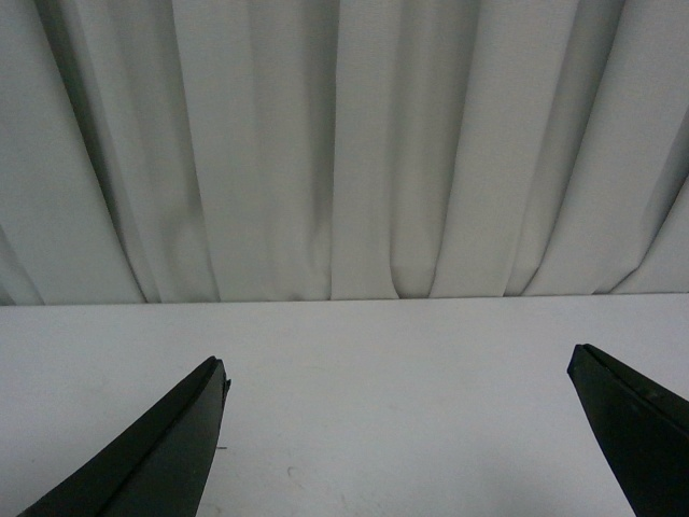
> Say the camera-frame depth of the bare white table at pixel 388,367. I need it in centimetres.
45.4 centimetres
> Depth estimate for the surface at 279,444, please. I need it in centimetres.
37.3 centimetres
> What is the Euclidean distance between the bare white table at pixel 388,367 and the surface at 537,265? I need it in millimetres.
230 millimetres
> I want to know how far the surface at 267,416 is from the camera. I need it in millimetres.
399 millimetres
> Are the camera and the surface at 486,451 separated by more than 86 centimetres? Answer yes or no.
no
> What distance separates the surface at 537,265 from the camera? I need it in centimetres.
52.3 centimetres
